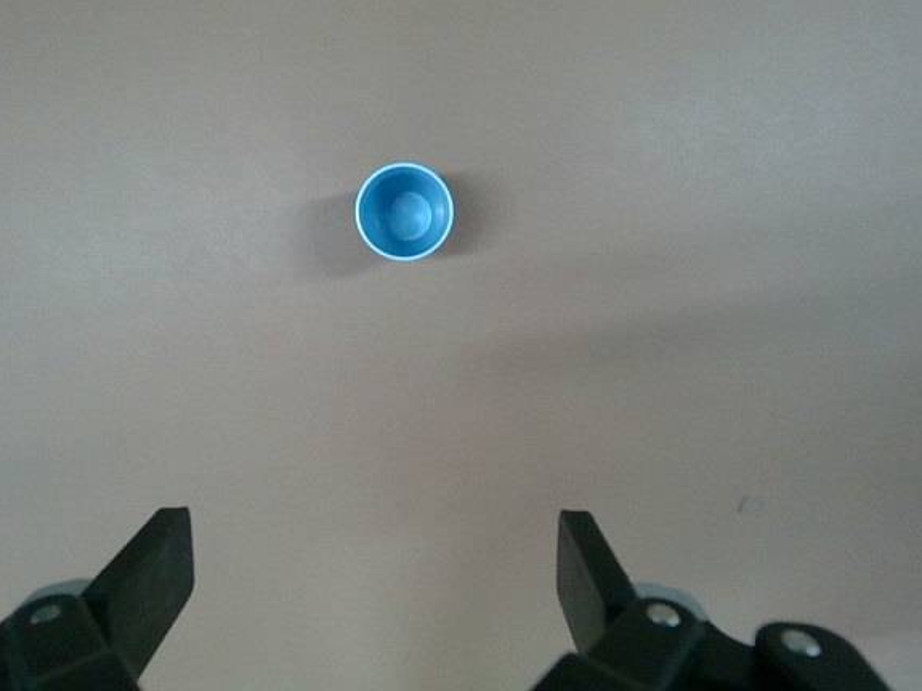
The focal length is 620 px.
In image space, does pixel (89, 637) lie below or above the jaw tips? below
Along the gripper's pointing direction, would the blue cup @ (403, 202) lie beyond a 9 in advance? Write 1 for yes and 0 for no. 1
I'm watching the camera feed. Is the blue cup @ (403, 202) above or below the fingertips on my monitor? above
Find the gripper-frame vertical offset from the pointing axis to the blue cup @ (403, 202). 5.0 in up
